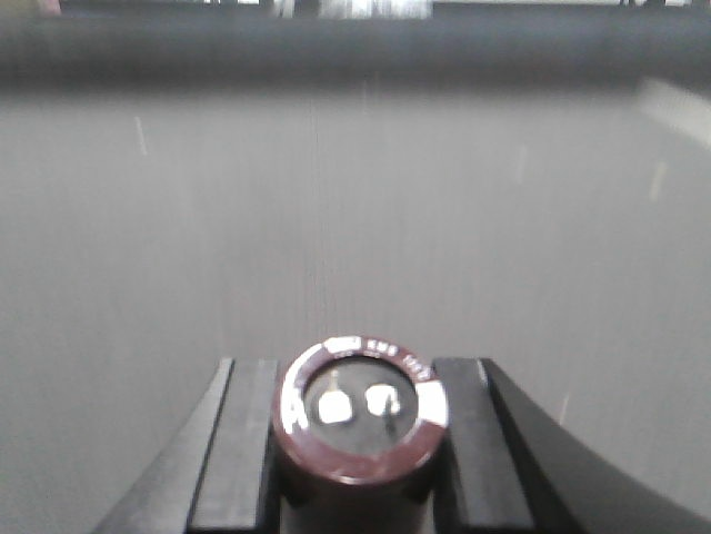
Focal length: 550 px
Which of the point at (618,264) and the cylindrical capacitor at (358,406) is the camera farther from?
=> point at (618,264)
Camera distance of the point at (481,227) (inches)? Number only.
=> 13.4
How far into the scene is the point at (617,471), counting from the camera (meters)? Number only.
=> 0.079
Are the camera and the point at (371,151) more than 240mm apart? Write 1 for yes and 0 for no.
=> 1
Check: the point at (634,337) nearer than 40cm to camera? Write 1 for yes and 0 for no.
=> 1
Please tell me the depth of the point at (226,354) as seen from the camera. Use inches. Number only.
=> 9.4
